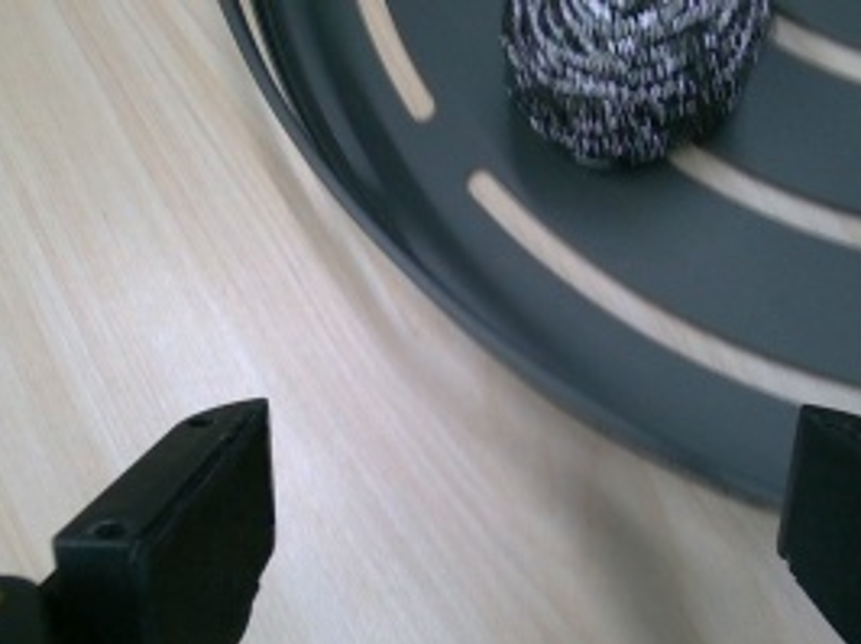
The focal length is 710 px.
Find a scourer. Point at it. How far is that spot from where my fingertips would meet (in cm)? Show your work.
Where the fingertips would meet: at (514, 428), depth: about 11.2 cm
Scourer: at (632, 63), depth: about 14.6 cm
Ahead = object depth - fingertip depth = 14.6 - 11.2 = 3.4 cm
Right of the fingertips: about 2.7 cm
Down from the fingertips: about -7.4 cm
Straight-line distance = sqrt(ahead^2 + right^2 + down^2) = sqrt(3.4^2 + 2.7^2 + (-7.4)^2) = 8.6 cm
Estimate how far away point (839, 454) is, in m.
0.09
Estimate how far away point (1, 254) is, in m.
0.21
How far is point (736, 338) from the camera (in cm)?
17.0
